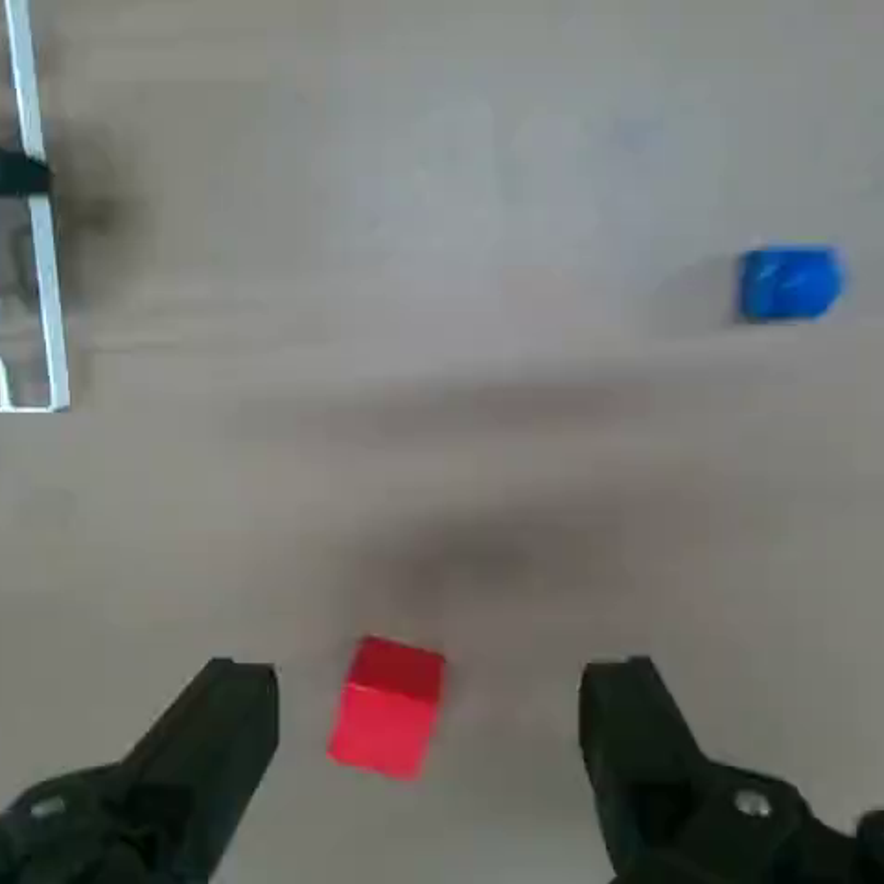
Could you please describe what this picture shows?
Two black gripper fingers reach in from the bottom on either side of a red block on a plain greyish-beige surface, with a blue object at the upper right and part of a pale metallic frame at the left edge.

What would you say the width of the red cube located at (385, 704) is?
5.1 cm

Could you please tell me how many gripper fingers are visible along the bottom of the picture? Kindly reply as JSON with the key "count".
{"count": 2}

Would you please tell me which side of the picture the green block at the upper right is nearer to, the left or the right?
The right, but it's blue, not green.

